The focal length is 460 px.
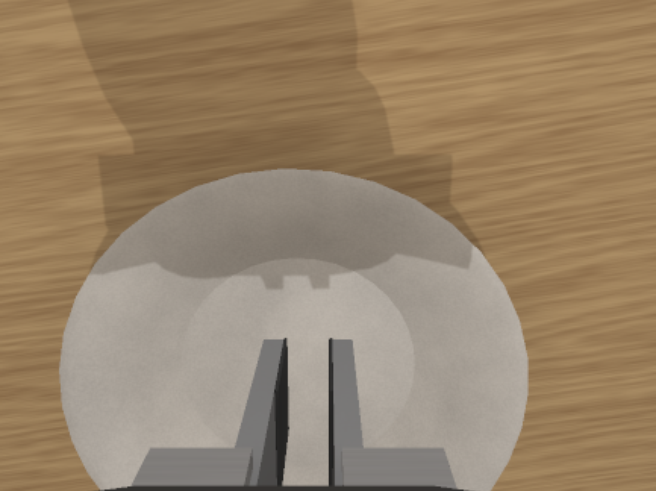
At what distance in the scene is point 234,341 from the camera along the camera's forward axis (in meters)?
0.157

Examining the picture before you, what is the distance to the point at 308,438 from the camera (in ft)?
0.553

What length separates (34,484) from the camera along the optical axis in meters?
0.178

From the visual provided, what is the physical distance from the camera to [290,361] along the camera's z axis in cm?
15.9

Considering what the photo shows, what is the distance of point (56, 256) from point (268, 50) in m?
0.095

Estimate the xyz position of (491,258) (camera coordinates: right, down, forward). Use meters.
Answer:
(0.053, 0.004, 0.153)

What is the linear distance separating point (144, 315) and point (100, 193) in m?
0.041

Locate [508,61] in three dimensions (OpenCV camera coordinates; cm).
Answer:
(5.3, -5.5, 13.3)

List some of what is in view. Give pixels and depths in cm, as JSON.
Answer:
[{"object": "plate", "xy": [308, 285], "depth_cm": 15.1}]

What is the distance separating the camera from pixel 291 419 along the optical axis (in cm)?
16.6

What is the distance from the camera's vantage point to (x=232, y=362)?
0.159 meters

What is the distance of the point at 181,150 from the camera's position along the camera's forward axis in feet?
0.462

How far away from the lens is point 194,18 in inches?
5.08
